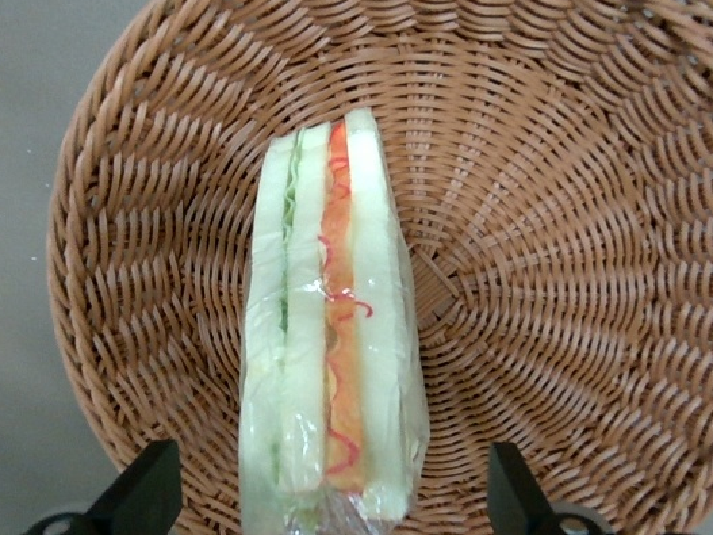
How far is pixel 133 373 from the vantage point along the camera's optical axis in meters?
0.235

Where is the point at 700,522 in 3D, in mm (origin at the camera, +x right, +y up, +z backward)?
(139, -103, -203)

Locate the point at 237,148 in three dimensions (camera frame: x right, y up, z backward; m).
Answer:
(-0.052, 0.053, -0.236)

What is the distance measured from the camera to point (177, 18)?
0.185 metres

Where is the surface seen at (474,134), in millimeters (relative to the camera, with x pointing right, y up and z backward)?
(50, 56, -222)

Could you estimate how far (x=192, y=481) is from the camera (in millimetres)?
239

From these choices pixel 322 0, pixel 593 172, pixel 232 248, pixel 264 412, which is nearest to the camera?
pixel 264 412

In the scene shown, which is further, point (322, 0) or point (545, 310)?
point (545, 310)

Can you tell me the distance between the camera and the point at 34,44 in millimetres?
246

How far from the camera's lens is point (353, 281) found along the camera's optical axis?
166 millimetres

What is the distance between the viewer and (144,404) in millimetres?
236

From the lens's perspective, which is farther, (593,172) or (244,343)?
(593,172)

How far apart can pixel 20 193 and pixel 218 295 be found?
0.110 metres

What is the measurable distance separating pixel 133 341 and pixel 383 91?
155mm

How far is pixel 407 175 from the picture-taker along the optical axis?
0.752 feet

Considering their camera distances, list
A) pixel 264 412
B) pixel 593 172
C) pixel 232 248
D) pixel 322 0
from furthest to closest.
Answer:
pixel 232 248, pixel 593 172, pixel 322 0, pixel 264 412

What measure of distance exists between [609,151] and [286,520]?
0.190 m

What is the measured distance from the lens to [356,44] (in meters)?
0.221

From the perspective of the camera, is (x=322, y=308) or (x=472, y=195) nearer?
(x=322, y=308)

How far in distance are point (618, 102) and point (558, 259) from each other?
0.223 ft

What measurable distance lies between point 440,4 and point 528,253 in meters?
0.108

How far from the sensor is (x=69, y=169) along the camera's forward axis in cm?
20.3

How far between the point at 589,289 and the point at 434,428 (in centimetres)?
9.7
